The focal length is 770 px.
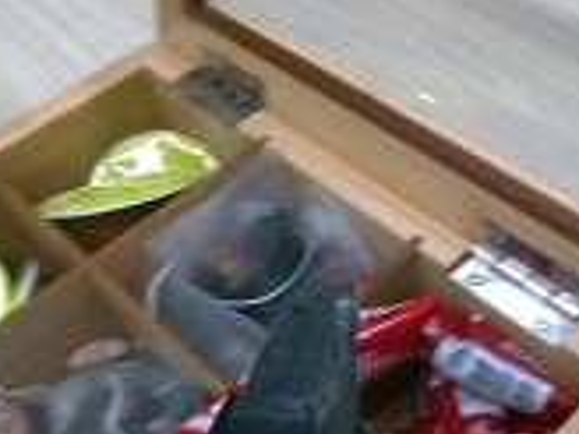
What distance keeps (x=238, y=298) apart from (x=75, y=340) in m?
0.050

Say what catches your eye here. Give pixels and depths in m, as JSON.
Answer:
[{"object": "red packets", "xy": [450, 418], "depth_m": 0.205}]

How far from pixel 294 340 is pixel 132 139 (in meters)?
0.235

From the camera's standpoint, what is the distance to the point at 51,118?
292mm

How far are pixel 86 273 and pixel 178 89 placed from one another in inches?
3.44

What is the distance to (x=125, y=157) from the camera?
1.002 ft

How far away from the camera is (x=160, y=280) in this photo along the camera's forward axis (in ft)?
0.763

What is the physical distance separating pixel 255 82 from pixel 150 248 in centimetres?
7.6

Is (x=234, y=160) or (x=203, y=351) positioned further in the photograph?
(x=234, y=160)

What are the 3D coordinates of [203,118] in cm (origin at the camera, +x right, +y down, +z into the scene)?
(-3.0, -3.5, 29.0)

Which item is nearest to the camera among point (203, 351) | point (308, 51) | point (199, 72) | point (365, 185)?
point (203, 351)

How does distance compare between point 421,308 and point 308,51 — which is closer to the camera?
point 421,308

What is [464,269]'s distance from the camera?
0.214 m

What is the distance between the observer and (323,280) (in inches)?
9.27

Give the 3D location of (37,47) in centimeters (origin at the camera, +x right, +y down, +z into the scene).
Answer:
(-13.7, -9.3, 46.8)

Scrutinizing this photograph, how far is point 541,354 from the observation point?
0.195 metres

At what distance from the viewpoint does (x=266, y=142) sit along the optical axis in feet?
0.863

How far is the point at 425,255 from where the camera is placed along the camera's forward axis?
21.9 centimetres
